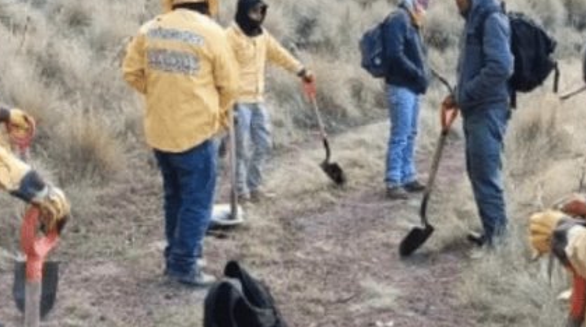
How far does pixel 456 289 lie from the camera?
665cm

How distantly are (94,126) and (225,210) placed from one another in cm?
152

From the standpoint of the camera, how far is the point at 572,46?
61.2 ft

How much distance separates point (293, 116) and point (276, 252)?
420cm

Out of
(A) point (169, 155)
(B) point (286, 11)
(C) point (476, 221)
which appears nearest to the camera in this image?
(A) point (169, 155)

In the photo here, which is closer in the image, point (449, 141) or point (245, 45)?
point (245, 45)

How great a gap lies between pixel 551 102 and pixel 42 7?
5.92 meters

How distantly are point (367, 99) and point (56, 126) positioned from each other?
496 centimetres

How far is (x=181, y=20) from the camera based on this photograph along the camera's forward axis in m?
6.51

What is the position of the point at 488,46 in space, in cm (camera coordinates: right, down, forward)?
(125, -75, 666)

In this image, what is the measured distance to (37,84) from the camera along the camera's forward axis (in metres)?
9.29

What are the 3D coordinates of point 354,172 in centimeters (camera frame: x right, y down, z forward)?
(59, 9, 994)

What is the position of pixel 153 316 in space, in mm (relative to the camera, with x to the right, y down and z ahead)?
(-841, 921, 6159)

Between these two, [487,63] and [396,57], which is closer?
[487,63]

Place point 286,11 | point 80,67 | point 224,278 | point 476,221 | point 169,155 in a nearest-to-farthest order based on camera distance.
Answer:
point 224,278 < point 169,155 < point 476,221 < point 80,67 < point 286,11

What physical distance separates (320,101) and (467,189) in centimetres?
387

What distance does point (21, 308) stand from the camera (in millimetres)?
3951

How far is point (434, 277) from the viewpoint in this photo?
701 cm

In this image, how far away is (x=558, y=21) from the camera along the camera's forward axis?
19.8 metres

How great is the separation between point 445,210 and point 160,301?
2.81 metres

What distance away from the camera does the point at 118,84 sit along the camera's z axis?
10.3m

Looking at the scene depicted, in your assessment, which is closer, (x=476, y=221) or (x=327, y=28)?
(x=476, y=221)

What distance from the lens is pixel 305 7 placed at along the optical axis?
50.0ft
